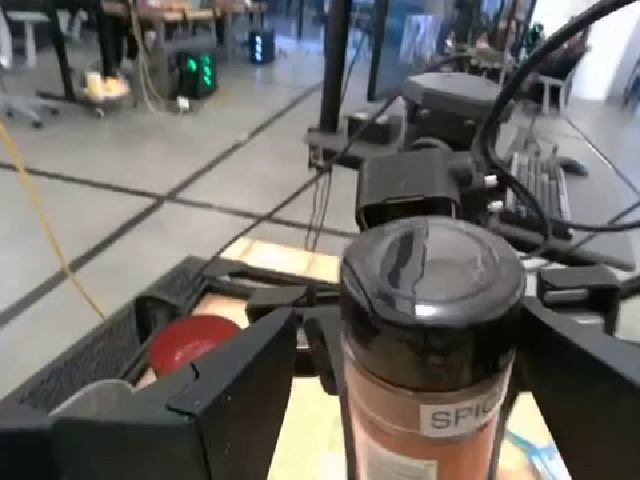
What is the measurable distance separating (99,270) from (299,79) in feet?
13.020

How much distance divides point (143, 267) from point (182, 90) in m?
2.908

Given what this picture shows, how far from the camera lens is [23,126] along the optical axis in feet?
11.671

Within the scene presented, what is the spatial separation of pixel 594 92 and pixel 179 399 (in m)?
6.155

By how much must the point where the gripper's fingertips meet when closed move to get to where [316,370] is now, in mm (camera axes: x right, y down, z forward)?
(-23, 47, 117)

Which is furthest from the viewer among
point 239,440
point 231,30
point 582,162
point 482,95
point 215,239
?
point 231,30

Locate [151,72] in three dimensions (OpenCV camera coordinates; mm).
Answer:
(-1597, -1598, 4305)

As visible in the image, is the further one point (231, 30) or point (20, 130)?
point (231, 30)

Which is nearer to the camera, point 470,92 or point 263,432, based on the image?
point 263,432

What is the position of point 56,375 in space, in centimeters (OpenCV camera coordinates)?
(-52.4, 27.2, 91.3)

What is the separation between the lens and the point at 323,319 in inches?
8.01

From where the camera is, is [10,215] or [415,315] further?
[10,215]

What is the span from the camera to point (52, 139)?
11.157 feet

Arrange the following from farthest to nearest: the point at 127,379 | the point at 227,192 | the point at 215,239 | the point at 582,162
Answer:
1. the point at 582,162
2. the point at 227,192
3. the point at 215,239
4. the point at 127,379

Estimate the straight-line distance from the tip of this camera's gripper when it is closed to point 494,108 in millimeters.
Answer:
160

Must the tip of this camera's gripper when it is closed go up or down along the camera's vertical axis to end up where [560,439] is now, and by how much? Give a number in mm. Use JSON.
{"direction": "down", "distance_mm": 20}

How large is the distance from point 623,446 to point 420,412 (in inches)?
1.63

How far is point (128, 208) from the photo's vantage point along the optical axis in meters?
2.655

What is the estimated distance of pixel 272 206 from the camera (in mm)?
2827

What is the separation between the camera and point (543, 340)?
0.088 m

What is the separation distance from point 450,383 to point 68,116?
174.26 inches

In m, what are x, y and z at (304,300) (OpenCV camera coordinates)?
(-0.007, 0.031, 0.221)

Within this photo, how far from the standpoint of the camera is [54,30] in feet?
11.638

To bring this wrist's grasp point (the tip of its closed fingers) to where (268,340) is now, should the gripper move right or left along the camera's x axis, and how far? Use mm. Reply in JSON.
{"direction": "left", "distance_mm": 31}

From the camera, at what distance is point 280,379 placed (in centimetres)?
9.4

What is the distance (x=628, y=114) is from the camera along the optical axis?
16.026ft

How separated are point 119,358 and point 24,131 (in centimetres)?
324.3
